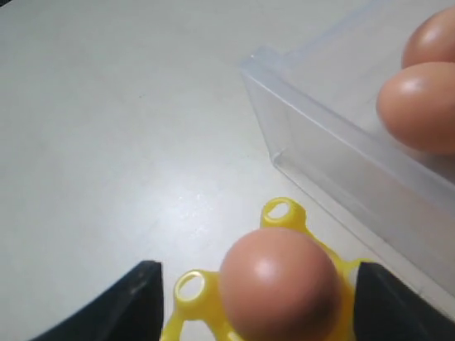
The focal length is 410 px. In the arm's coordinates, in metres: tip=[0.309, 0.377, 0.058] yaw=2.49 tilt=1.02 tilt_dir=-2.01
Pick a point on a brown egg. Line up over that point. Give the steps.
Brown egg: at (278, 279)
Spot straight below the gripper: (265, 293)
Error right in the picture ≈ 0.004 m
Error up in the picture ≈ 0.004 m
Picture right, in the arm's axes = (cos(yaw), sin(yaw)) = (cos(2.49), sin(2.49)) = (-0.795, 0.606)
Picture up, in the arm's axes = (-sin(yaw), cos(yaw)) = (-0.606, -0.795)
Move = error right * picture right + error up * picture up = 0.004 * (-0.795, 0.606) + 0.004 * (-0.606, -0.795) = (-0.006, -0.001) m
Target = tip + move = (0.309, 0.377) + (-0.006, -0.001) = (0.303, 0.376) m
Distance to move = sqrt((-0.006)^2 + (-0.001)^2) = 0.006 m
Already lined up (within 0.02 m)? 0.006 < 0.02, so yes
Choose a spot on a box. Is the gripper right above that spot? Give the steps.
Box: at (434, 208)
Spot straight below the gripper: (265, 293)
Error right in the picture ≈ 0.055 m
Error up in the picture ≈ 0.025 m
Picture right, in the arm's axes = (cos(yaw), sin(yaw)) = (cos(2.49), sin(2.49)) = (-0.795, 0.606)
Picture up, in the arm's axes = (-sin(yaw), cos(yaw)) = (-0.606, -0.795)
Move = error right * picture right + error up * picture up = 0.055 * (-0.795, 0.606) + 0.025 * (-0.606, -0.795) = (-0.059, 0.013) m
Target = tip + move = (0.309, 0.377) + (-0.059, 0.013) = (0.250, 0.390) m
Distance to move = sqrt((-0.059)^2 + 0.013^2) = 0.060 m
Lined up (within 0.02 m)? 0.060 >= 0.02, so no
